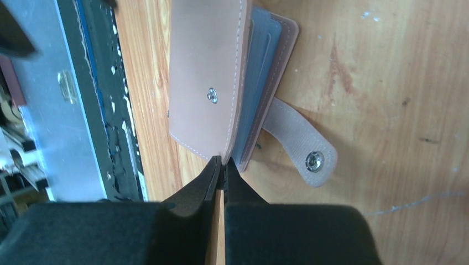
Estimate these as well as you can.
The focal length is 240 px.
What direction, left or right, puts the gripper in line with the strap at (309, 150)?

From the hand's current position, the strap at (309, 150) is to the right.

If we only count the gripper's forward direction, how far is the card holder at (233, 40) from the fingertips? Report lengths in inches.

Measured along the approach axis, the fingertips are short of the card holder at (233, 40) by 1.4 in.

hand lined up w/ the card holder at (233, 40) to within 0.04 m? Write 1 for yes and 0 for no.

0

